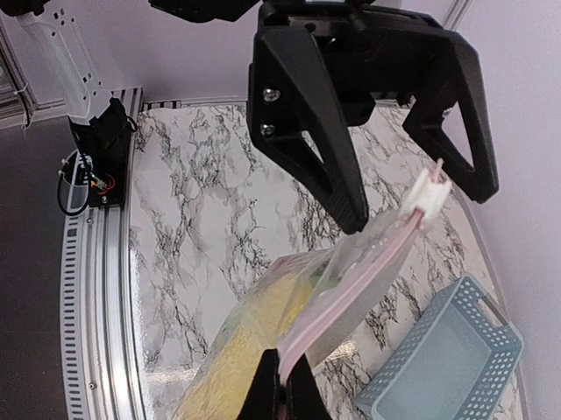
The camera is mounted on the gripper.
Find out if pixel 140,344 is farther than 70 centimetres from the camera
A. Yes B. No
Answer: B.
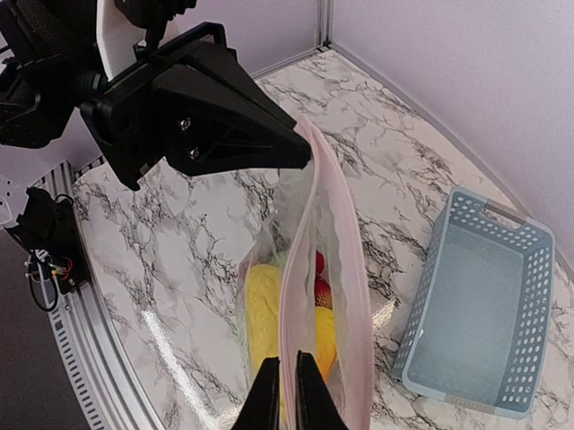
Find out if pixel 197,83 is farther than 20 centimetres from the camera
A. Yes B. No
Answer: B.
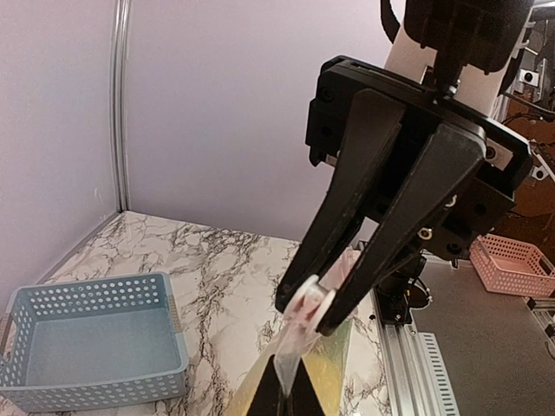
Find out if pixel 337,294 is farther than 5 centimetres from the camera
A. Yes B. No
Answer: A.
